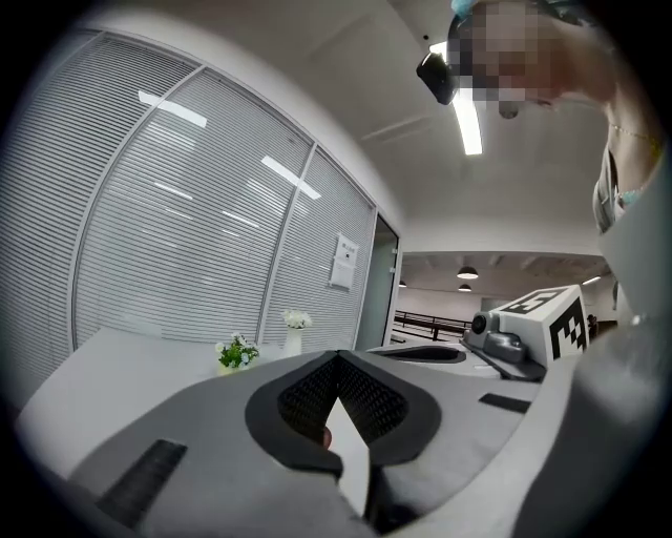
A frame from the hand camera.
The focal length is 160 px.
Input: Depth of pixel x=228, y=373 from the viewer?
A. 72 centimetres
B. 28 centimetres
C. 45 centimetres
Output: C
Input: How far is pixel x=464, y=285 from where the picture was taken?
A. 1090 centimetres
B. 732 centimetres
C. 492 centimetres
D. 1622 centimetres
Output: C
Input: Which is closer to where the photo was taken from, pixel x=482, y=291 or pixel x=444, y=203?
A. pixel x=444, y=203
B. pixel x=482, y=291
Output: A
